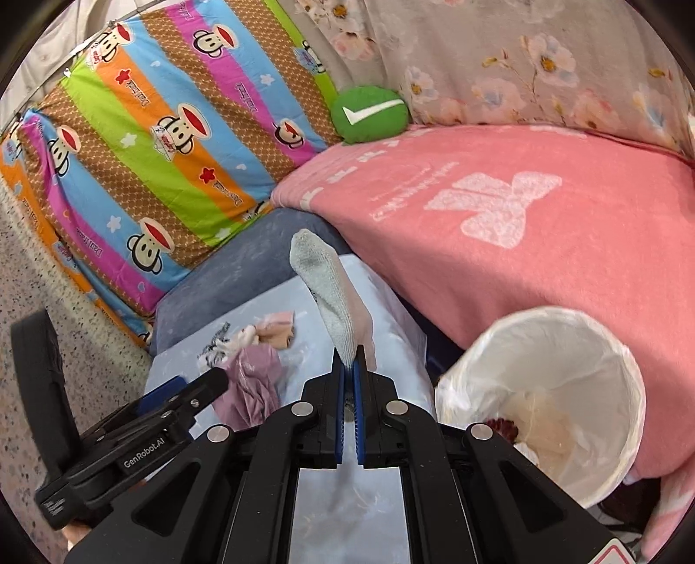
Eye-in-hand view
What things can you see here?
A black gripper, a pale grey sock-like cloth, crumpled cloths, a light blue surface, a lined white bin, a pink cover, a green cushion with a white tick, a dark grey cushion, a striped monkey-print cloth and a floral fabric.
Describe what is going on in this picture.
A black gripper holds a pale grey sock-like cloth above a light blue surface, where a few other crumpled cloths lie. A lined white bin stands to the right, beside a large pink cover. Behind are a colourful striped cloth with monkey faces and a floral fabric.
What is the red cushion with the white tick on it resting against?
The cushion with the white tick is green, not red, and it rests against the floral fabric at the back.
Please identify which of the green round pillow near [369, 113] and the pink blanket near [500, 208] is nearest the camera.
The pink blanket
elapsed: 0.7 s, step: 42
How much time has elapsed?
The elapsed time is 0.7 s.
